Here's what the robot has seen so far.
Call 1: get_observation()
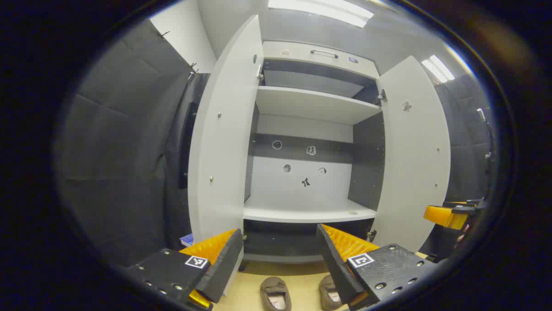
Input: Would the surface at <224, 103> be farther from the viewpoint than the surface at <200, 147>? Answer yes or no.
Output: yes
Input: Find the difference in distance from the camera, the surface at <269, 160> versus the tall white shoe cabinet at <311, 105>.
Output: 12.7cm
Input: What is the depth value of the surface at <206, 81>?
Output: 110.2cm
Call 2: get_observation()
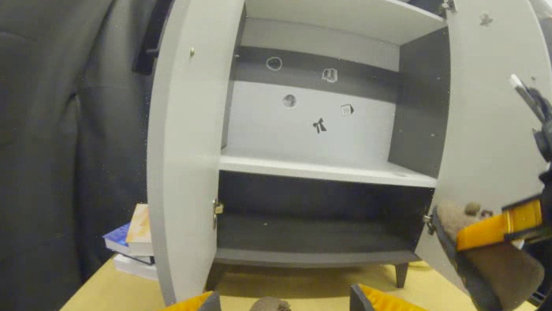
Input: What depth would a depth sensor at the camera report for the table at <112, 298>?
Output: 39.9cm
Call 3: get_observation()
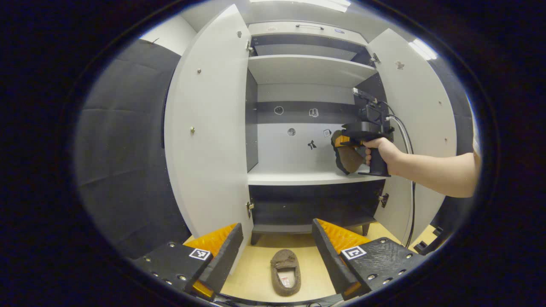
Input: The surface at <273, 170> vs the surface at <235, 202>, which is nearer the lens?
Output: the surface at <235, 202>
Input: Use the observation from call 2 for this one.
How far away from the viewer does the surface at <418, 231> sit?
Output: 51.0cm
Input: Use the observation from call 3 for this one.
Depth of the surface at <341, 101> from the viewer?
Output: 57.7cm
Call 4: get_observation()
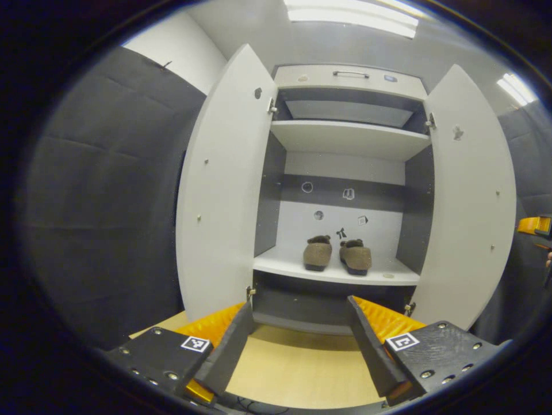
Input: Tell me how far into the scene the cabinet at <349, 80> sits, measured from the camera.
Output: 42.3cm
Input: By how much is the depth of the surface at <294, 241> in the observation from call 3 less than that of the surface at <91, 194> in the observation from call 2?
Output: 46.7cm
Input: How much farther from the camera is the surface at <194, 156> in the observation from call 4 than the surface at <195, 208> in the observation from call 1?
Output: 11.3cm
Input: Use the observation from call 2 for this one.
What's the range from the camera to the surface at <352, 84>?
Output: 70.5cm
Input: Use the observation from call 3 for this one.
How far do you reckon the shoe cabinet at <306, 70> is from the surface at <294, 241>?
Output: 77.4cm
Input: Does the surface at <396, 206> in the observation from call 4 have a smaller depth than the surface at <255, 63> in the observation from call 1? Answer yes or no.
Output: no
